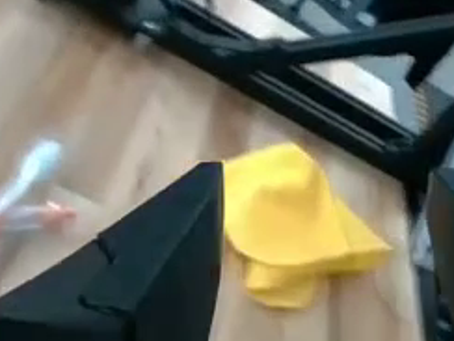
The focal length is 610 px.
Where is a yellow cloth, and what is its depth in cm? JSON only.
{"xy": [289, 222], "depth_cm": 46.3}
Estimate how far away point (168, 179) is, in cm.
46.1
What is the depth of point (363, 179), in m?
0.610
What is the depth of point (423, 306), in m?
0.524
